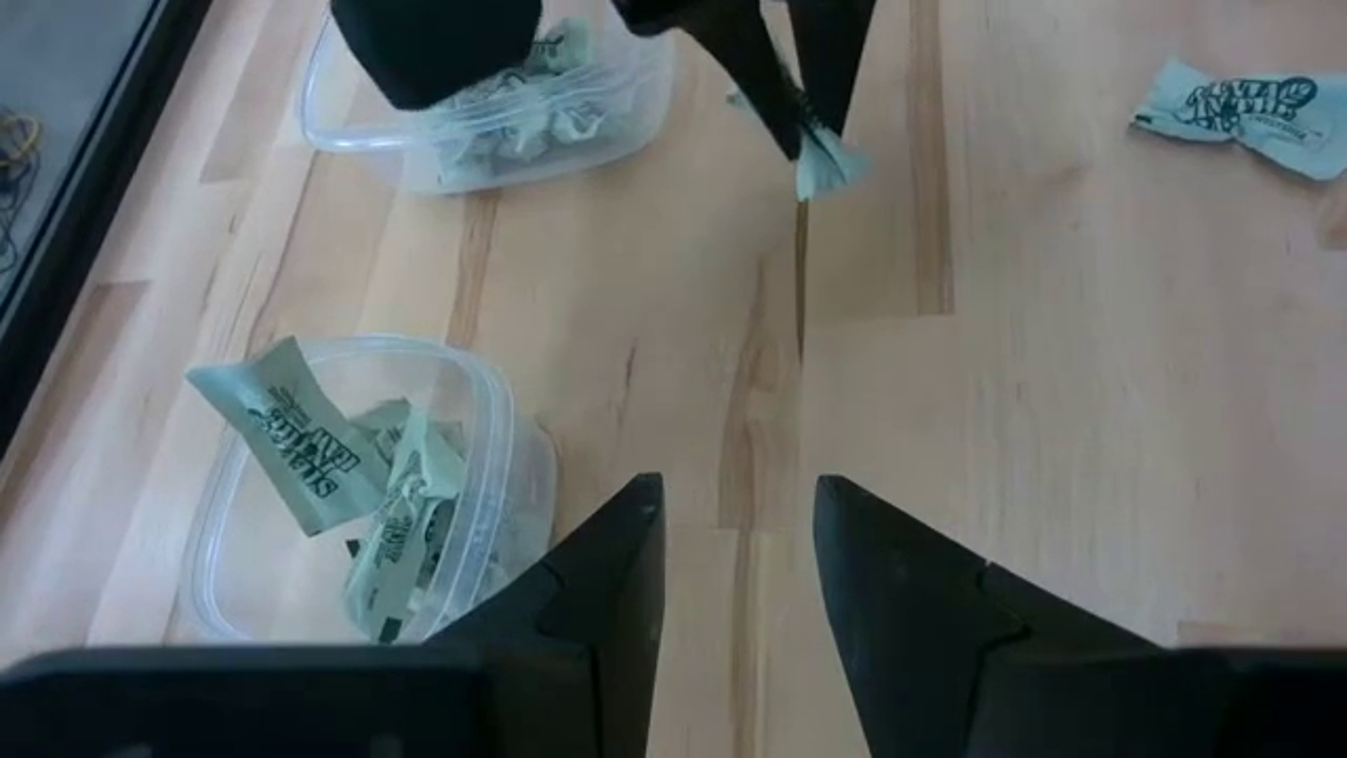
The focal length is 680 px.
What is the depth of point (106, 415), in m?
0.29
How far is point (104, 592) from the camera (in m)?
0.26
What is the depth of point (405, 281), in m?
0.27
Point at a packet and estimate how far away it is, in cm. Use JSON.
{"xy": [316, 453], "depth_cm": 18.2}
